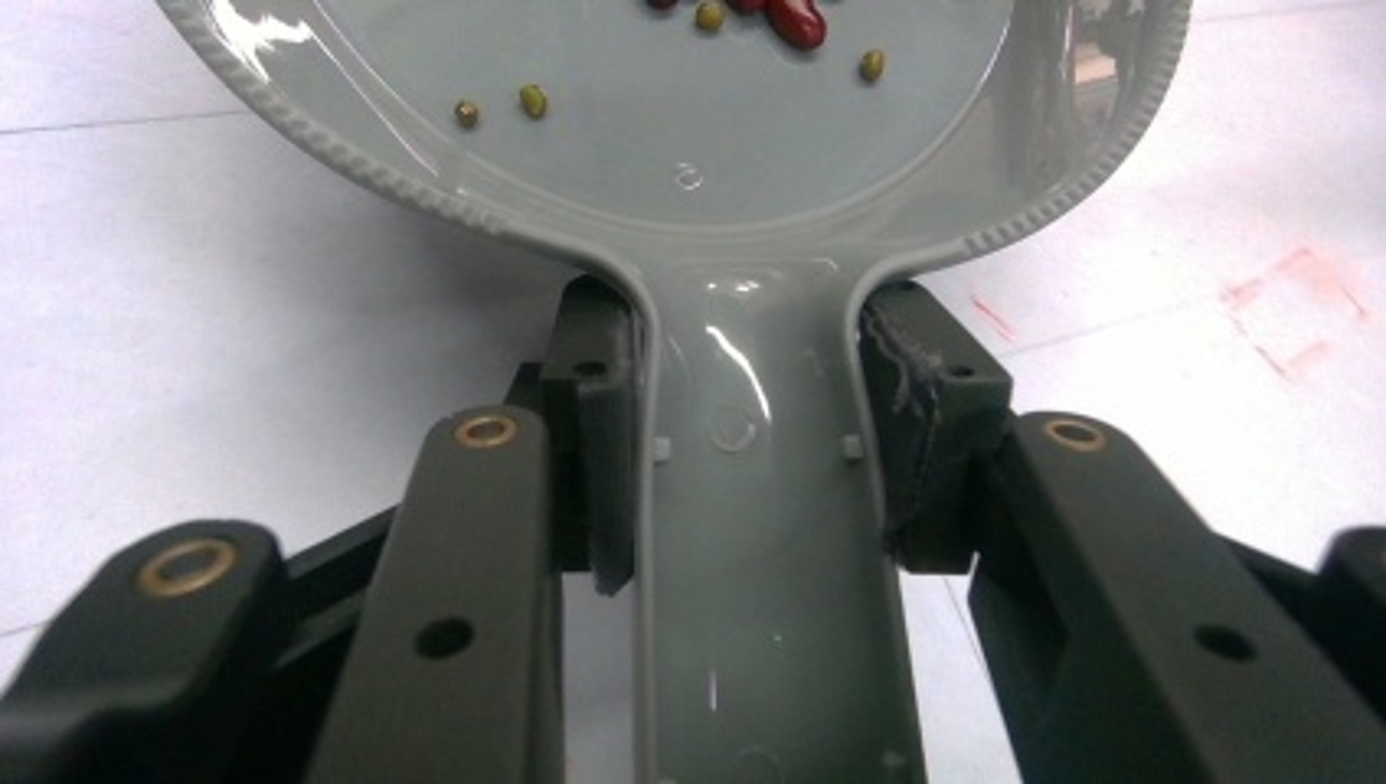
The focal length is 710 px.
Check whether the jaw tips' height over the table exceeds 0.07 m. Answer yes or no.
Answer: No
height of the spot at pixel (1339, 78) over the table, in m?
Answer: 0.000
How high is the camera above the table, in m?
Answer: 0.129
